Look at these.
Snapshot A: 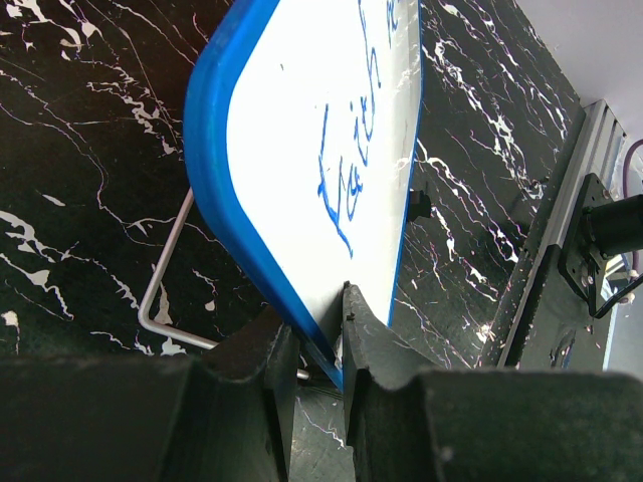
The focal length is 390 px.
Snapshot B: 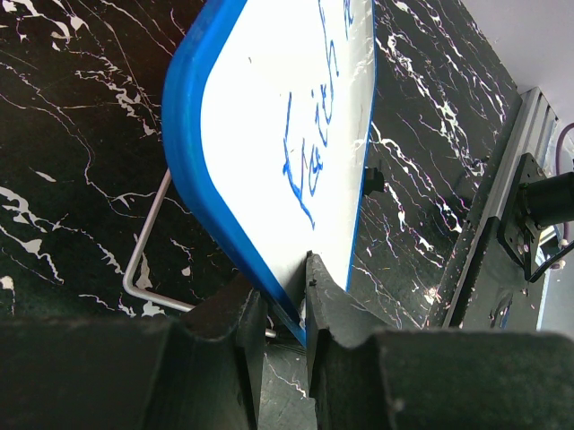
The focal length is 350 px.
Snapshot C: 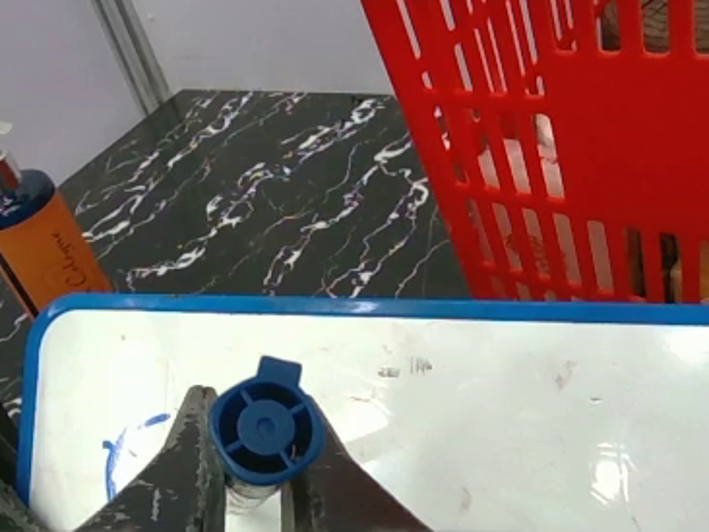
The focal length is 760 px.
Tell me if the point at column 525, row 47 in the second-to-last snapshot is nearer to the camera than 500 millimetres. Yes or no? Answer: No
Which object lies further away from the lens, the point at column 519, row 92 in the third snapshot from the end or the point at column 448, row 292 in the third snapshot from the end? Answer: The point at column 519, row 92 in the third snapshot from the end
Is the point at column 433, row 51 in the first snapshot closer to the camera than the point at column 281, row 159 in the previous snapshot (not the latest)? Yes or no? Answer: No
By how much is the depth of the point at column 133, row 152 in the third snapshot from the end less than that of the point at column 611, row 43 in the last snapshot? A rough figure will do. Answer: 53 millimetres
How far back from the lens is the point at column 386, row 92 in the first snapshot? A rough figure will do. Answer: 210 millimetres
